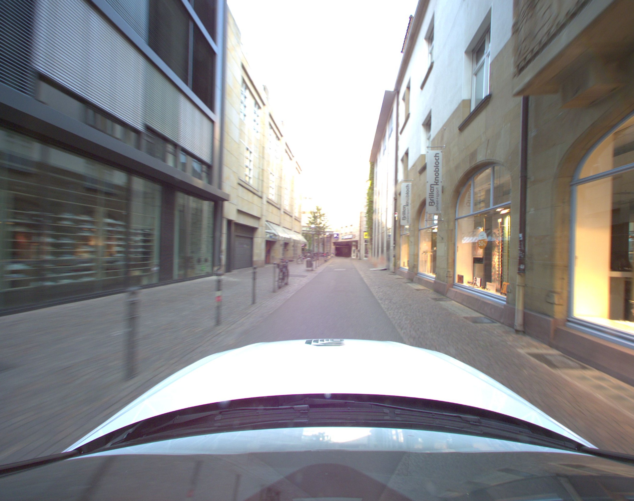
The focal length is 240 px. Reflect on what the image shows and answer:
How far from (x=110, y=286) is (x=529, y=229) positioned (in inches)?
458

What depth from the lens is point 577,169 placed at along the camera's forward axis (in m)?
3.63

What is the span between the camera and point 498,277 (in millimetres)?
5772

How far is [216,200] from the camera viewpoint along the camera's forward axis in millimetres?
11954

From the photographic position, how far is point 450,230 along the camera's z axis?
25.2 feet

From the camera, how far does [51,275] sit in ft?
18.1

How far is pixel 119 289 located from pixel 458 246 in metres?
10.6

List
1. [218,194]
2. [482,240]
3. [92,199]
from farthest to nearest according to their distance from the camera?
[92,199] → [218,194] → [482,240]

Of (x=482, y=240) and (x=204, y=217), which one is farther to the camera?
(x=204, y=217)

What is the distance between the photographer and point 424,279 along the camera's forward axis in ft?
32.7

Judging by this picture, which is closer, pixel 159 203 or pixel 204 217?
pixel 159 203

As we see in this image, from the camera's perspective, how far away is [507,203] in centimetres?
502

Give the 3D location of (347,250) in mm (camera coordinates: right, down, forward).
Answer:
(6379, 403, 57524)

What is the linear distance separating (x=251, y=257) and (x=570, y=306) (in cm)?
1775

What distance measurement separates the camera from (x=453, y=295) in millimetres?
7183

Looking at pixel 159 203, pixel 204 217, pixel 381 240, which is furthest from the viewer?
pixel 381 240

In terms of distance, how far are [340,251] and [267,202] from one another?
43.7 metres

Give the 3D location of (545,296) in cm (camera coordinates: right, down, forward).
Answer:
(365, 77, 387)

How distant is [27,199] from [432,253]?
20.6 m

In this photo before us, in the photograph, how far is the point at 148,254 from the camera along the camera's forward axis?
8272 millimetres

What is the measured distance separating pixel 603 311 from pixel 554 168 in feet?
7.68

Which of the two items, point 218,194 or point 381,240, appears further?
point 381,240

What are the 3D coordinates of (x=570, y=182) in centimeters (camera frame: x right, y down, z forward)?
(390, -103, 372)
